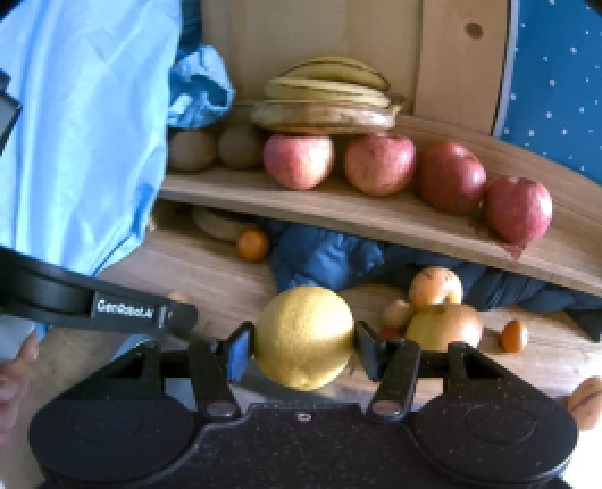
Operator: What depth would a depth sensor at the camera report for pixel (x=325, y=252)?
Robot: ~237 mm
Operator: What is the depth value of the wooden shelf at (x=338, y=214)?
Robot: ~229 mm
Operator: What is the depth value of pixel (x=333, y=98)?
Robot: ~215 mm
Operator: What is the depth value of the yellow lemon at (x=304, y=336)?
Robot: ~115 mm
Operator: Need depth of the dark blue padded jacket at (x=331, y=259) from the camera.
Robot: ~239 mm
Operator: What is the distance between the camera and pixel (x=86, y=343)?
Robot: ~191 mm
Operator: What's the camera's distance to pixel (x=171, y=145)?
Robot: ~270 mm
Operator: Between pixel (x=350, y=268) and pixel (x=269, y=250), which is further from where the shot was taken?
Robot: pixel (x=269, y=250)
